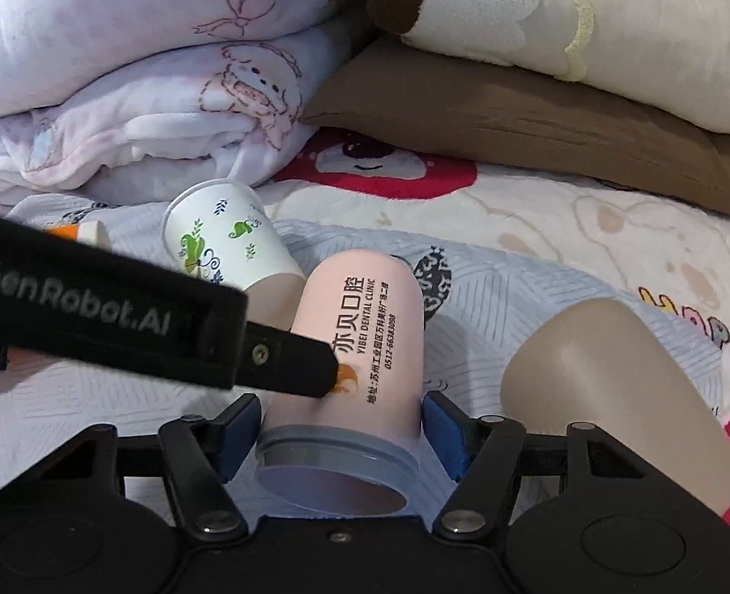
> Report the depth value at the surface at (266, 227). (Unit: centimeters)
22cm.
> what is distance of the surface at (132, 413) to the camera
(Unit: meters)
0.20m.
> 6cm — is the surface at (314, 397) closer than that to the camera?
No.
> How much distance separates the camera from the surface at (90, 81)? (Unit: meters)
0.31m.
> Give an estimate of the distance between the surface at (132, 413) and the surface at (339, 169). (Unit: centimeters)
30cm.
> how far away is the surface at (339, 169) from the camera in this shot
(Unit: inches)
16in.
